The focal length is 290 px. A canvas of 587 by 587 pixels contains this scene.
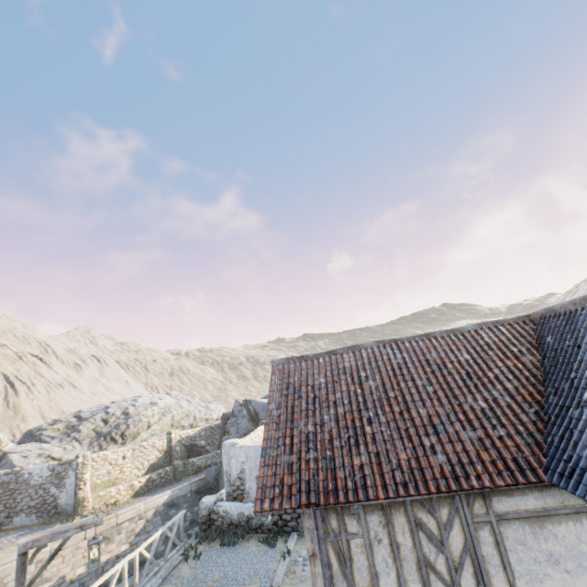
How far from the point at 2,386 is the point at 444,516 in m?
62.3

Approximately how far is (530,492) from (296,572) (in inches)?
278

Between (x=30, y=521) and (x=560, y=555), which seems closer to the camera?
(x=560, y=555)

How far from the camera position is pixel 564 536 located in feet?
16.3

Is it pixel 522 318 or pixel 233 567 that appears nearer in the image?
pixel 522 318

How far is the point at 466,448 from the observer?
582 cm

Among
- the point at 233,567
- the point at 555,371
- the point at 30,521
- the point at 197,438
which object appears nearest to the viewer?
the point at 555,371

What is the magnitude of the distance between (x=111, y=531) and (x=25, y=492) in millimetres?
6593

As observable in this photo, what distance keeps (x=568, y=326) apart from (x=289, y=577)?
9.92 m

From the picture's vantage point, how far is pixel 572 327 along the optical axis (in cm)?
649

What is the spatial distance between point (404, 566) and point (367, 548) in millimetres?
688

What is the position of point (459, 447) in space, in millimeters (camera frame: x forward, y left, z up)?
(5910, -3334, -3094)

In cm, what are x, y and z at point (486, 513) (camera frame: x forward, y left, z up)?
(525, -346, -393)

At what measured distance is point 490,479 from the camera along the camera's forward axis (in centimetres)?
531

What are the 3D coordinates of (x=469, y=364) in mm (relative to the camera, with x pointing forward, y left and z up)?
(7602, -4549, -1841)

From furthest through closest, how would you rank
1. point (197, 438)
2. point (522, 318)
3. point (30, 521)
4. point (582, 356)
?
point (197, 438) > point (30, 521) > point (522, 318) > point (582, 356)

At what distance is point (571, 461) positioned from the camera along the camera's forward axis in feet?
15.6

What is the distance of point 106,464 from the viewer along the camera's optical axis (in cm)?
1877

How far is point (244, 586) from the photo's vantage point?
27.4 feet

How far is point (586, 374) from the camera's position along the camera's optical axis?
5.45 meters

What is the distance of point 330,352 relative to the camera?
923 centimetres

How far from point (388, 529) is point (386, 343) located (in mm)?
4667

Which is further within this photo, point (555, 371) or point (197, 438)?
point (197, 438)
